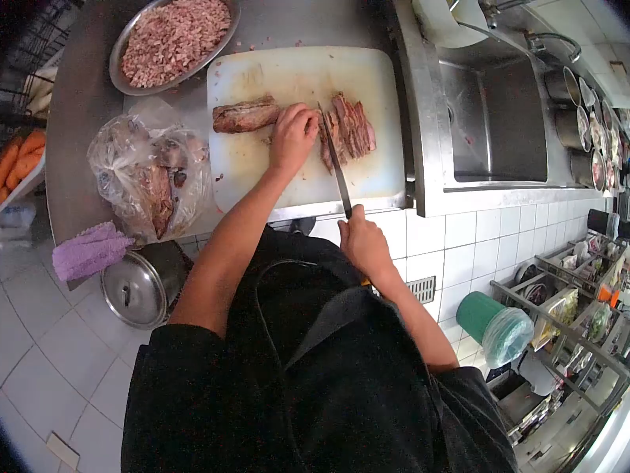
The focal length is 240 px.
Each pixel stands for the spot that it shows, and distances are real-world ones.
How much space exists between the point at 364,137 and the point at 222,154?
0.279m

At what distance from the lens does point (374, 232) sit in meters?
0.409

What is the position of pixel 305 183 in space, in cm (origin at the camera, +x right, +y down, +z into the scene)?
(-2.0, -10.3, 46.5)

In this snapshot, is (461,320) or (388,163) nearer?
(388,163)

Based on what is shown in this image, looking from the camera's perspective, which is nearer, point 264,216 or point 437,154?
point 264,216

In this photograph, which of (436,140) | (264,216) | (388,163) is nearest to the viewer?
(264,216)

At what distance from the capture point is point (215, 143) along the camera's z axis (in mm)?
422

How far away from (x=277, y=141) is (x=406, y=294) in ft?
1.094

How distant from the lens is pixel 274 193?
38.7 cm

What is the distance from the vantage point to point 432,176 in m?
0.437

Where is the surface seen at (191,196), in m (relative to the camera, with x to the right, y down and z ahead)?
(-0.231, -0.077, 0.407)

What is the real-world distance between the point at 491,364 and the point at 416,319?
4.802ft

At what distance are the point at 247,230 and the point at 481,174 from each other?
2.964 feet

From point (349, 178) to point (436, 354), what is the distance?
14.27 inches

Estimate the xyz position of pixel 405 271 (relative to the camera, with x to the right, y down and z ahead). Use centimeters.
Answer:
(57.3, 22.2, 145.1)

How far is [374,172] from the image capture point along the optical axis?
1.591ft

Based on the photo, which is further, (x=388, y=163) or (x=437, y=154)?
(x=388, y=163)

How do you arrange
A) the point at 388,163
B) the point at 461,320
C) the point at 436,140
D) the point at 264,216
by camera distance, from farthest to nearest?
the point at 461,320, the point at 388,163, the point at 436,140, the point at 264,216

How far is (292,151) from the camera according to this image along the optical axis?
1.281 ft

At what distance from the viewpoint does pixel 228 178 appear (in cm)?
44.5

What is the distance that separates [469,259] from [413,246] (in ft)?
1.816

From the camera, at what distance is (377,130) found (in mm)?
454

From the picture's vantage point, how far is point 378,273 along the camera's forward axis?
37.0cm
